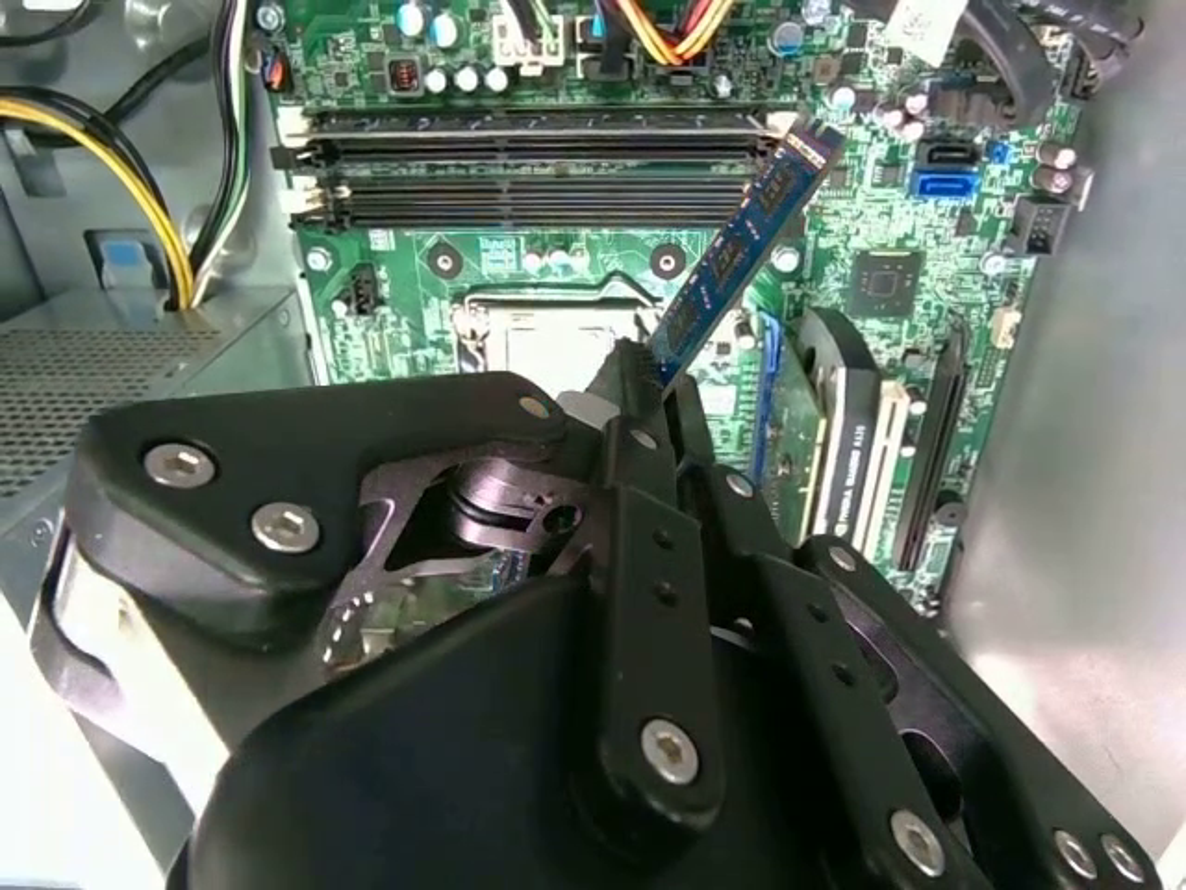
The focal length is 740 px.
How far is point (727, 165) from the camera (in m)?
0.23
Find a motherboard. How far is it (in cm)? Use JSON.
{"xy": [890, 279], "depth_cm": 24.3}
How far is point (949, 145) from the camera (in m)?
0.21
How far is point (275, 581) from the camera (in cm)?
6.7
